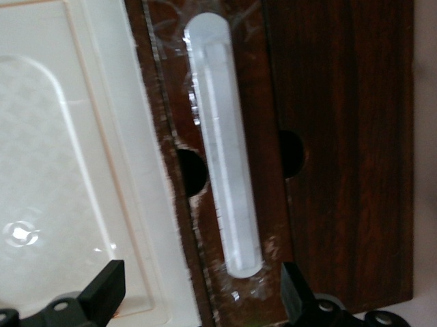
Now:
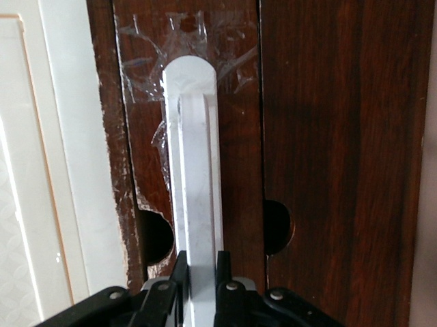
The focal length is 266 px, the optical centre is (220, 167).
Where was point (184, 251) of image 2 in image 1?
[219, 176]
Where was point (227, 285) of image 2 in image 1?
on the gripper
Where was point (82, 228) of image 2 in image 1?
[133, 172]
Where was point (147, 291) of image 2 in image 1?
on the gripper
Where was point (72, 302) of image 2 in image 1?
[132, 237]
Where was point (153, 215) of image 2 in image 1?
[188, 153]
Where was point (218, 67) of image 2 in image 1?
[230, 20]
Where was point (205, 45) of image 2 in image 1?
[217, 3]
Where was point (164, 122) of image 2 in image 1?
[189, 73]
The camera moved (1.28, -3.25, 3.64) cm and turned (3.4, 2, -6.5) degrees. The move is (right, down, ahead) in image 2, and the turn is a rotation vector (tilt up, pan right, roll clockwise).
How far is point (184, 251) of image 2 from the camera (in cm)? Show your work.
Same point in image 1: (219, 176)
Lens distortion: small
With the camera's turn undone = (219, 176) rotated by (-3.4, -2, 6.5) degrees = (208, 191)
Shift in y = 191 - 251 = -60 px
Pixels from centre = 191 - 167 = 24 px
Depth = (focal length · move down - pixels from centre · move ahead) / shift = (266 · (-3.25) - 24 · 3.64) / (-60) = (-864.5 - 87.36) / (-60) = -951.86 / (-60) = 15.9 cm
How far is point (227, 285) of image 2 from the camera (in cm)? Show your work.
Same point in image 1: it moves with the camera, so can't triangulate
Depth ≈ 11.5 cm
